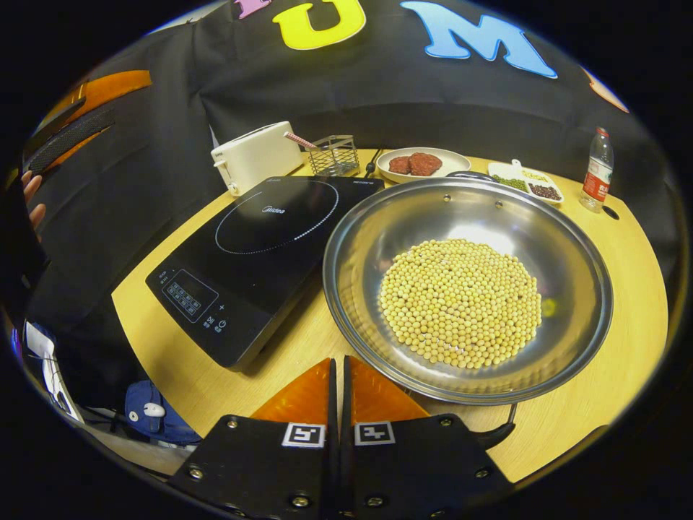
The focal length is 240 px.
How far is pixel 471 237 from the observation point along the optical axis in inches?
10.00

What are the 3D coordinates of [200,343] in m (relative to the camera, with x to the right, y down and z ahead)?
(-0.130, 0.084, 0.165)

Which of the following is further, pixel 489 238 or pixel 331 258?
pixel 489 238

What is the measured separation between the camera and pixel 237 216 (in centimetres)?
32.6

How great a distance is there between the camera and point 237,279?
220 millimetres

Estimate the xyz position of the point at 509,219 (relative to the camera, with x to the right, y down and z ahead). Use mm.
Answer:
(199, -57, 230)

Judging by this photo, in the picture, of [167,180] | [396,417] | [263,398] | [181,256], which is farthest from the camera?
[167,180]

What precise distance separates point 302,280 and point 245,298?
5.7cm

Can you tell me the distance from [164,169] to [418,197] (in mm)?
1063

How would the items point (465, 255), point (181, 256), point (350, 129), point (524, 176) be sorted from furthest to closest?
point (350, 129), point (524, 176), point (181, 256), point (465, 255)

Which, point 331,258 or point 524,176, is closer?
point 331,258

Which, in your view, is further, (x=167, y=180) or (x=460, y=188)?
(x=167, y=180)

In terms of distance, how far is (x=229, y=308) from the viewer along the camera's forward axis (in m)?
0.192

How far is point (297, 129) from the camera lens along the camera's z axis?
0.673 m

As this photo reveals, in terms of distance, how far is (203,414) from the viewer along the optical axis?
15.2cm

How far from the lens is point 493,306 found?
0.187 metres

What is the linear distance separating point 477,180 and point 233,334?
1.056 feet

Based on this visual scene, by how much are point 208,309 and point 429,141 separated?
0.643 meters

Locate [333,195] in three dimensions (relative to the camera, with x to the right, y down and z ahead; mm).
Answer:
(-18, -106, 324)

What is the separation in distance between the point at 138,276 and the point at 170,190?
0.666 m

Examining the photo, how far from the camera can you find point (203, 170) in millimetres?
826

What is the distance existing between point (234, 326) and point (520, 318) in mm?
261

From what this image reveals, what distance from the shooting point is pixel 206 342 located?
16.6 cm
